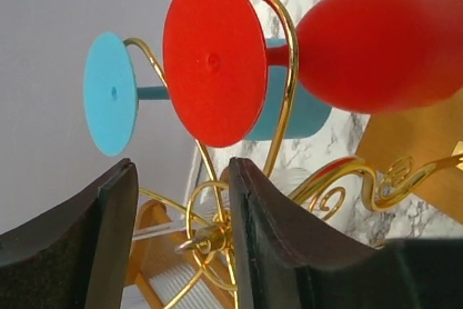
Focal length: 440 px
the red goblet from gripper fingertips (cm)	13.3
